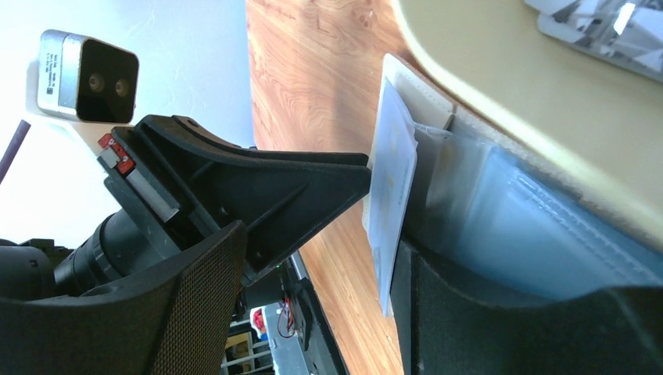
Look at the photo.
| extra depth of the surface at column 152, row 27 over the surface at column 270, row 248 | 33.3 centimeters |
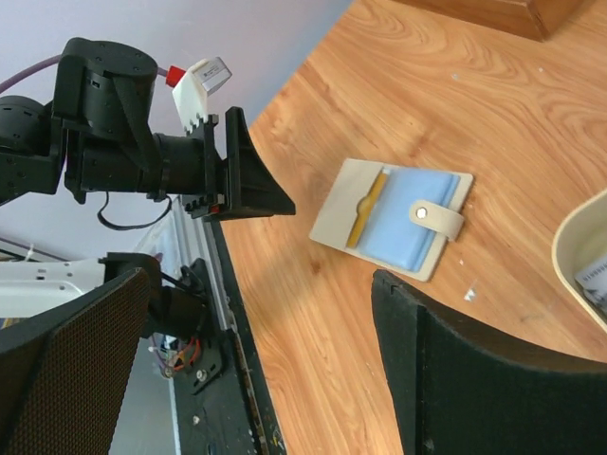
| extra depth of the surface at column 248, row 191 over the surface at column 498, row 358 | 32.2 centimeters |
